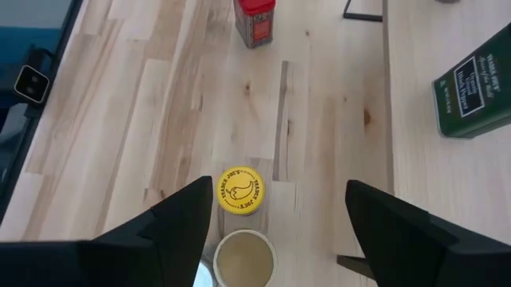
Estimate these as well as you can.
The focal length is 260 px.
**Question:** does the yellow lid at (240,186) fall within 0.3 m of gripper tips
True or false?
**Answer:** True

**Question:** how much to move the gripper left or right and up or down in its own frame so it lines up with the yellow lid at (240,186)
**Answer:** 0.027 m to the left, 0.073 m down

